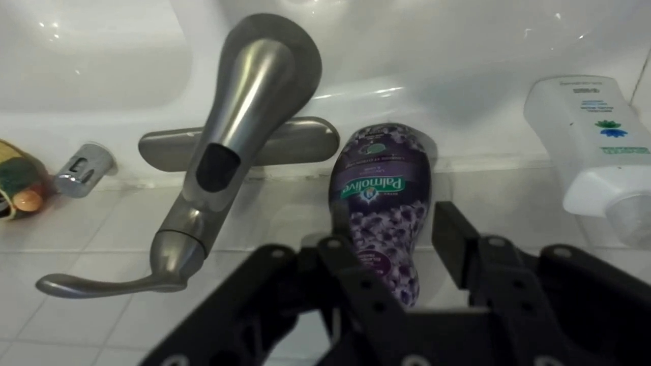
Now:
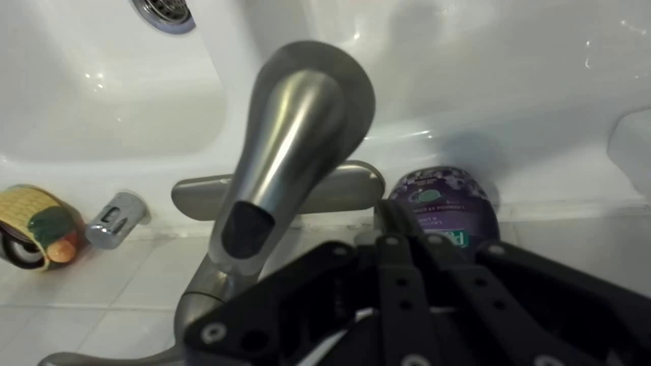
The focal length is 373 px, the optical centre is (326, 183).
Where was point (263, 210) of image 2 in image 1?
[231, 151]
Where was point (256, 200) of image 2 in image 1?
[225, 142]
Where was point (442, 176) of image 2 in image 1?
[388, 131]
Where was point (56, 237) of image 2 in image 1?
[21, 187]
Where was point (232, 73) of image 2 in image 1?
[197, 30]
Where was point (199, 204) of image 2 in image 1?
[167, 155]
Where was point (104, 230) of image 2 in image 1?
[72, 179]
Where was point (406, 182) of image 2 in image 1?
[357, 136]
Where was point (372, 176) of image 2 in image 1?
[328, 131]
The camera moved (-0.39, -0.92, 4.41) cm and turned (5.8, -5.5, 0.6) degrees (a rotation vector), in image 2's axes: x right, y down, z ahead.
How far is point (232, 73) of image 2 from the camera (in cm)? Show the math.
Same point in image 1: (197, 30)
Lens distortion: small
Corrected for the turn = (197, 30) rotated by (-5.8, 5.5, -0.6) degrees = (238, 77)
Parallax in x = 238 - 232 = 6 px, too small to triangulate
Depth: about 38.5 cm
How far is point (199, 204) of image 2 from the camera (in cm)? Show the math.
Same point in image 1: (167, 155)
Lens distortion: small
Corrected for the turn = (167, 155) rotated by (-5.8, 5.5, -0.6) degrees = (208, 195)
Parallax in x = 208 - 199 = 9 px, too small to triangulate
Depth: about 45.3 cm
